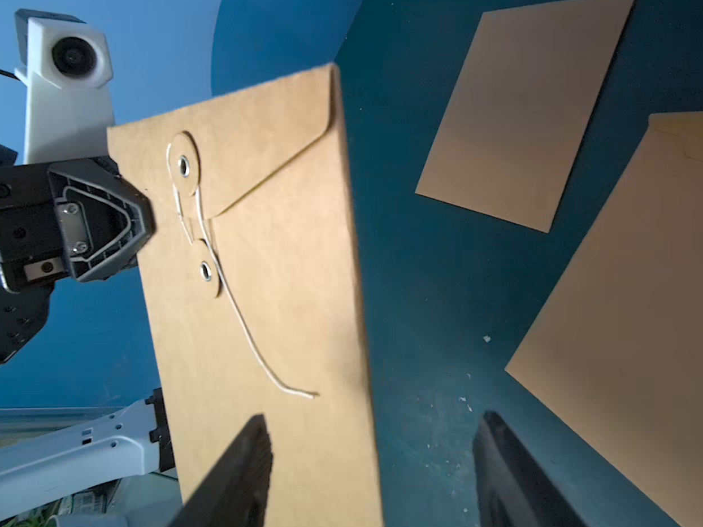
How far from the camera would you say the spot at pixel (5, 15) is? 19.1 inches
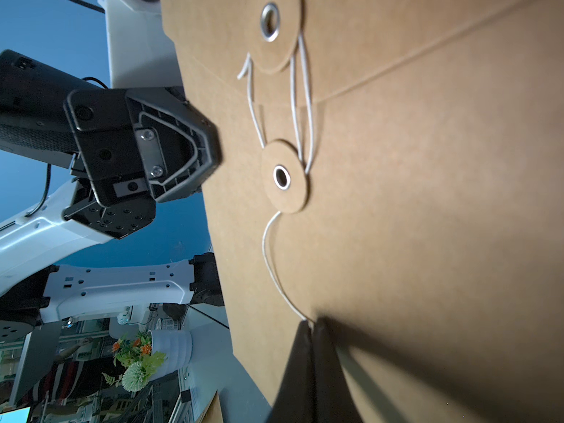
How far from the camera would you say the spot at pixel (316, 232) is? 3.2 inches
